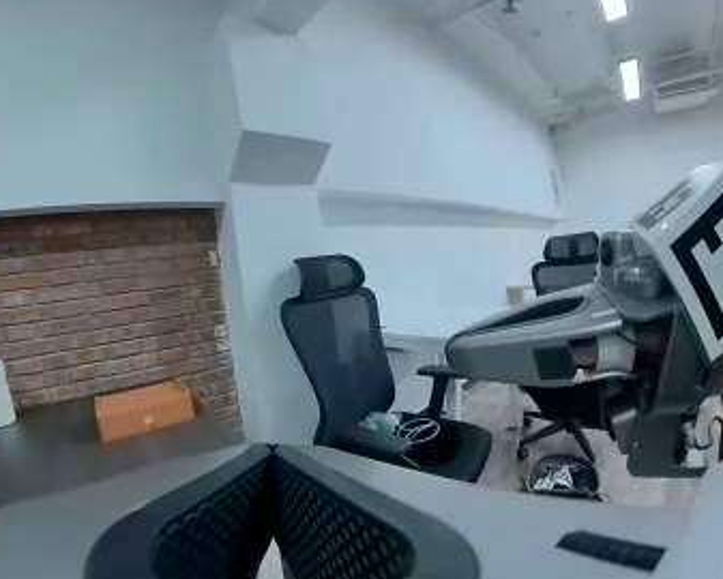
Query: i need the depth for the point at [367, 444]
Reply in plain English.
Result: From the lens, the point at [367, 444] is about 89.2 centimetres away.
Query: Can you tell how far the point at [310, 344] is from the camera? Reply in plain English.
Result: From the lens, the point at [310, 344] is about 117.2 centimetres away.
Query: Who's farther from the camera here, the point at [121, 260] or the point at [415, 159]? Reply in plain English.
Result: As for the point at [121, 260] and the point at [415, 159], the farther away is the point at [415, 159].
